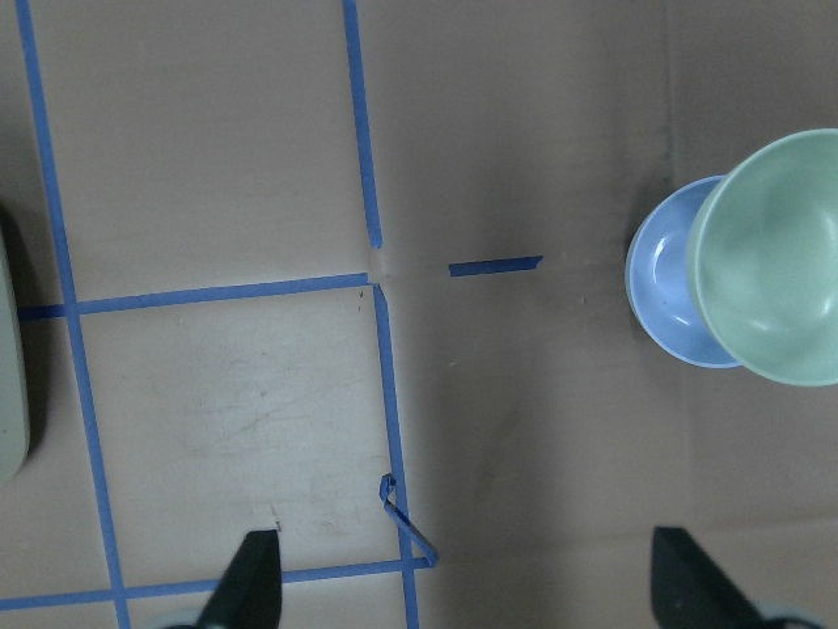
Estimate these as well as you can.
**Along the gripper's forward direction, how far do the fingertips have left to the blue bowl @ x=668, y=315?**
Projected onto the approach axis, the distance from the fingertips to the blue bowl @ x=668, y=315 comes to 12.1in.

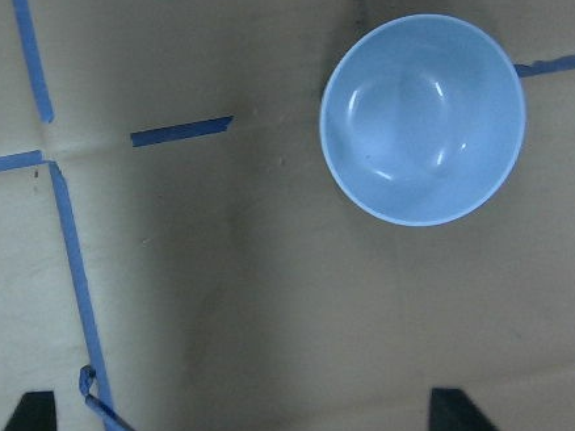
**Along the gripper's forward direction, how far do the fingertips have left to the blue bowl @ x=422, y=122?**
Projected onto the approach axis, the distance from the fingertips to the blue bowl @ x=422, y=122 comes to 11.0in.

